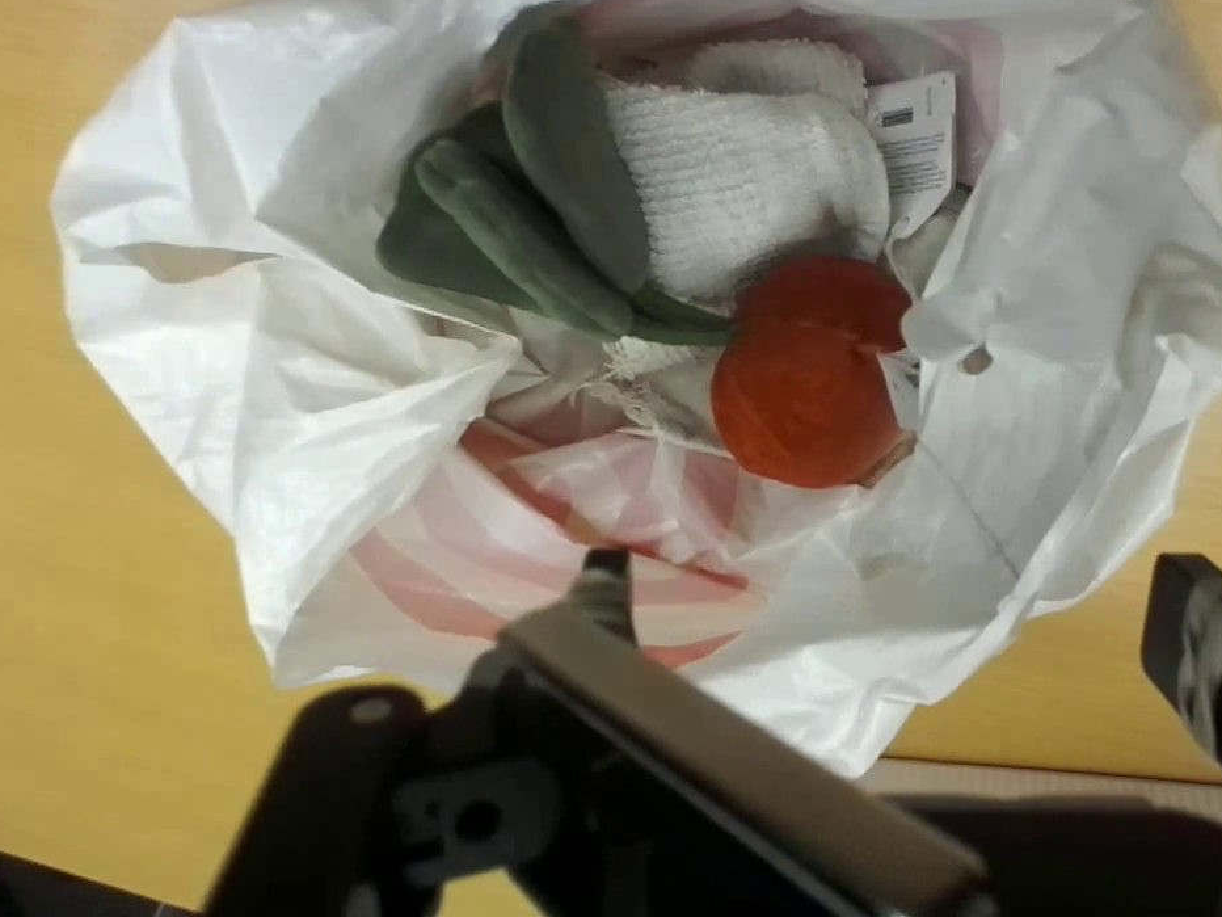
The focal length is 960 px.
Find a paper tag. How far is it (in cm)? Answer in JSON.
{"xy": [913, 105], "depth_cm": 30.3}
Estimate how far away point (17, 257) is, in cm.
50.6
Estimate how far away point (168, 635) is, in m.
0.649
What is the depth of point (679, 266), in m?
0.308
